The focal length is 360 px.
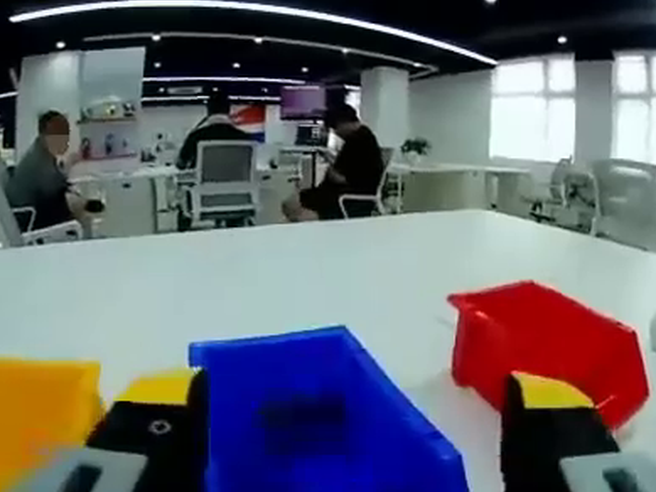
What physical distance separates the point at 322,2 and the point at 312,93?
1.372 meters

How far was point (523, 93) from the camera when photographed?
168.22 inches

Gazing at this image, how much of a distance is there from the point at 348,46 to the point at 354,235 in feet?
15.656

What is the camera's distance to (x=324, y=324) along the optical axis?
0.417m

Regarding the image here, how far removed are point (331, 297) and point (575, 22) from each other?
455.1 cm

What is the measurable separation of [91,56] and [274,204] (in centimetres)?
264.3

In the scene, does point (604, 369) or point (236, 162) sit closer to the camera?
point (604, 369)

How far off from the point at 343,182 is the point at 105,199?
1930 mm

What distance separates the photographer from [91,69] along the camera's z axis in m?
2.781

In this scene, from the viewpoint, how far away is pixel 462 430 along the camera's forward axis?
23.9 centimetres

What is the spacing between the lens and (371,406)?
0.199 m

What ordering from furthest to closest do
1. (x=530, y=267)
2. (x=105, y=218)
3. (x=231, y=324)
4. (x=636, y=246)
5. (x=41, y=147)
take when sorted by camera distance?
(x=105, y=218) > (x=41, y=147) > (x=636, y=246) > (x=530, y=267) > (x=231, y=324)

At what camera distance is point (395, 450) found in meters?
0.171

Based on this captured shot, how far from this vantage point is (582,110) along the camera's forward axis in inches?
142.80

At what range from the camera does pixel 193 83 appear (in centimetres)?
480.3

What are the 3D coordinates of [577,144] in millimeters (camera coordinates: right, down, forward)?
(3367, -1313, 3791)

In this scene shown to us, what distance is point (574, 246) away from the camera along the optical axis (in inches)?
28.28

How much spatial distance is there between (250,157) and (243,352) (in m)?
2.359

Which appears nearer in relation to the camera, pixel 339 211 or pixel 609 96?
pixel 339 211

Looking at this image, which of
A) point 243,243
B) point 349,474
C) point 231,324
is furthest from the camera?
point 243,243

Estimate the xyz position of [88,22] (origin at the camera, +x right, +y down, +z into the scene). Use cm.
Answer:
(-295.6, -258.8, 291.4)

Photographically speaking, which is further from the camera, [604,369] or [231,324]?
[231,324]

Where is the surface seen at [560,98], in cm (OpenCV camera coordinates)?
(320.6, -197.6, 381.8)
